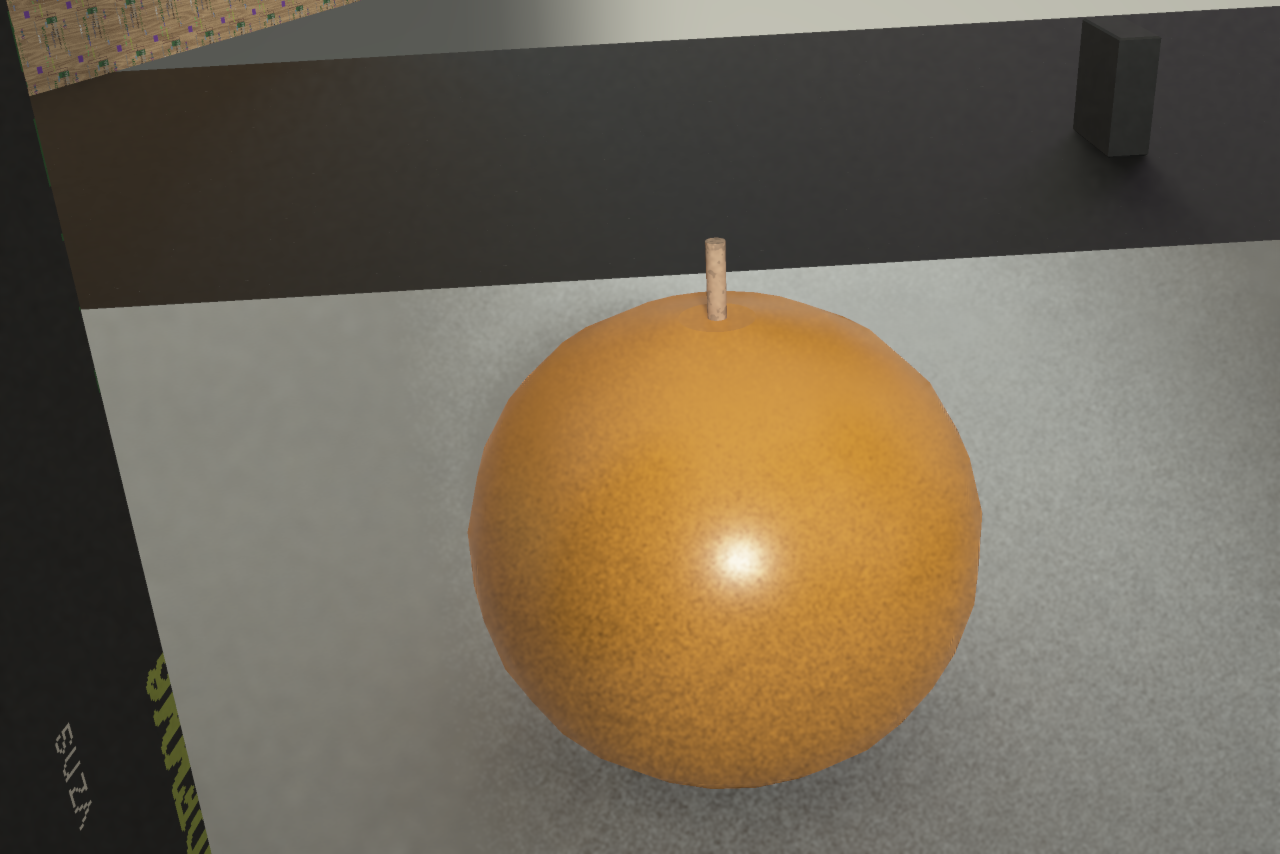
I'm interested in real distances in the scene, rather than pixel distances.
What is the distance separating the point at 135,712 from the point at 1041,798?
0.12m

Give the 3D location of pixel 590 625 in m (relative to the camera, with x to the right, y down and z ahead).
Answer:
(-0.006, 0.023, 0.164)

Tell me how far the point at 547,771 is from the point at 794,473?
0.07 m

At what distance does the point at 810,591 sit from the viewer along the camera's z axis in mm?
159

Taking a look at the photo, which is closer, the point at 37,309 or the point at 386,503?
the point at 37,309

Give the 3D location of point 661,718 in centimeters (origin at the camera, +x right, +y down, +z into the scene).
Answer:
(0.3, 3.4, 16.6)

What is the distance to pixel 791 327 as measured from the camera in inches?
6.95

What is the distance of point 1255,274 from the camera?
14.06 inches

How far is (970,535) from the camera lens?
0.577ft

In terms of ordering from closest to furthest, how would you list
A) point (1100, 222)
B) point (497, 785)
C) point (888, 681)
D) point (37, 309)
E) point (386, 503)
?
point (37, 309) → point (888, 681) → point (497, 785) → point (386, 503) → point (1100, 222)

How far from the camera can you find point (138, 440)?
301 millimetres

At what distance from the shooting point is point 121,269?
2.58m

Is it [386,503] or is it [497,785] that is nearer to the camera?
[497,785]

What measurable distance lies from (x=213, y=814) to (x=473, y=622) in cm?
5.4

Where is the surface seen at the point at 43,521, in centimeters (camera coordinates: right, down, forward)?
(-5.2, 0.8, 12.3)

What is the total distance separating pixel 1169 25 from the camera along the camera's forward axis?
4.10m

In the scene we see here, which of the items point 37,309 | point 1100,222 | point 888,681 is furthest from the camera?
point 1100,222

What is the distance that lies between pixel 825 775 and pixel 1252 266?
0.761 feet

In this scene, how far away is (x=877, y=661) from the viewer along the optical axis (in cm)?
16.6

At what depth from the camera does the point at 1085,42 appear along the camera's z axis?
3007 millimetres

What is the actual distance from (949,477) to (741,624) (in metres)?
0.03

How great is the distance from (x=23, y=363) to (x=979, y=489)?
187 mm

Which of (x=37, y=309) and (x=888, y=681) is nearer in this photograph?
(x=37, y=309)
